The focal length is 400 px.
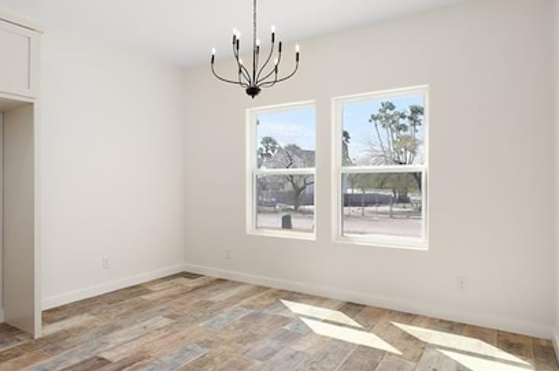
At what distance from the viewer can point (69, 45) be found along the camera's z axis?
388cm

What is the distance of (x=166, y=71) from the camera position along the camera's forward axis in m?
5.11

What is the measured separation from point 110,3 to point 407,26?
107 inches

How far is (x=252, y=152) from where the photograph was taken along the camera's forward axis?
5.02 meters

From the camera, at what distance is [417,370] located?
2750mm

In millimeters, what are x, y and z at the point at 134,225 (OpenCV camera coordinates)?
(-1747, 475, 4657)

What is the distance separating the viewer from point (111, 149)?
4.37 m

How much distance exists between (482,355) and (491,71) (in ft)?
7.39

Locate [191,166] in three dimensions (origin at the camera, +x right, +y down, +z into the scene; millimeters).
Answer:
(-1216, -261, 5335)

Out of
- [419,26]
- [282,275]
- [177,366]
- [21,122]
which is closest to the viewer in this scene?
[177,366]

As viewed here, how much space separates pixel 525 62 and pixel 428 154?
1.01 meters

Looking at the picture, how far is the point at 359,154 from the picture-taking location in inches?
170

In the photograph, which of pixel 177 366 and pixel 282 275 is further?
pixel 282 275

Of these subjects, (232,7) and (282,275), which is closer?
(232,7)

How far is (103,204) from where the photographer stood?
14.0 ft

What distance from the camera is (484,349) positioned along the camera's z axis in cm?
312

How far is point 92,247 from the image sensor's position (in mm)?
4141

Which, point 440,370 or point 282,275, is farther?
point 282,275

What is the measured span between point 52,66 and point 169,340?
2.82 metres

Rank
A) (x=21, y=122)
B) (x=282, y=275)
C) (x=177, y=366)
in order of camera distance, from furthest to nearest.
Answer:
1. (x=282, y=275)
2. (x=21, y=122)
3. (x=177, y=366)

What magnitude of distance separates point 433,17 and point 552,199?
1.84 m

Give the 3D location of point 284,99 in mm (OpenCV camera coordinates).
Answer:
(32, -988, 4614)

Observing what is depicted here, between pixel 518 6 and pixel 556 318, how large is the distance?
2463 mm
